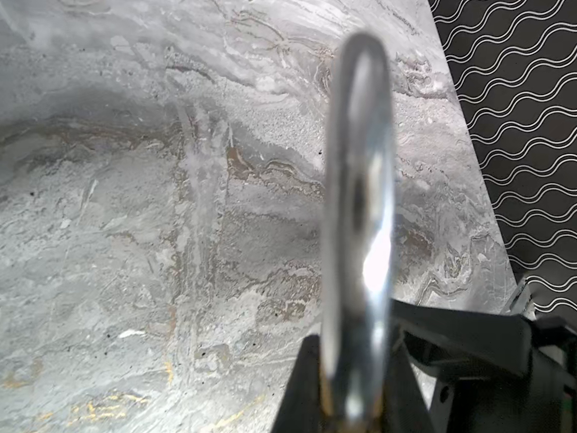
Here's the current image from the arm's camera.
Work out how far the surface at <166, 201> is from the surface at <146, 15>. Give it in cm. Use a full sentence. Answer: A straight line from the surface at <166, 201> to the surface at <146, 15> would be 14.6 cm long.
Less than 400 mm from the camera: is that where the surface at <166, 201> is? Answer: Yes.
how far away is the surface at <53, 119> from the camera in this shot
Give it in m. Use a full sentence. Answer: From where the picture was taken, the surface at <53, 119> is about 0.251 m away.
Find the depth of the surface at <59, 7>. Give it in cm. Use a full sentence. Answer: The estimated depth of the surface at <59, 7> from the camera is 25.9 cm.
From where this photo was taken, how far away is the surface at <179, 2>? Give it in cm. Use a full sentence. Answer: The distance from the camera to the surface at <179, 2> is 30.5 cm.
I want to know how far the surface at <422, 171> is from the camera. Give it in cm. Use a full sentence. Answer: The surface at <422, 171> is at a depth of 47.6 cm.
